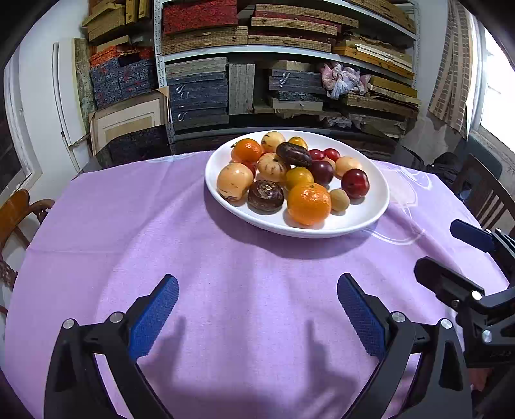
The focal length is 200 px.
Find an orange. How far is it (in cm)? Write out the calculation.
Pixel: (308, 199)
Opposite edges: (287, 204), (331, 204)
Size in pixels = 331 - 287 = 44 px
True size ≈ 4.6 cm
Distance = focal length · true size / size in pixels = 200 · 4.6 / 44 = 20.9 cm
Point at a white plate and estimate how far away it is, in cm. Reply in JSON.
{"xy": [365, 213], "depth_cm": 22.0}
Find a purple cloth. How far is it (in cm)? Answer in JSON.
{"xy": [258, 336], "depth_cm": 13.9}
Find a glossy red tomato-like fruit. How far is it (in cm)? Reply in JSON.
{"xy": [354, 180], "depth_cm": 22.9}
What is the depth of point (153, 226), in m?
0.204
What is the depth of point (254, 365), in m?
0.121
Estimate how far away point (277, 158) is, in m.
0.258
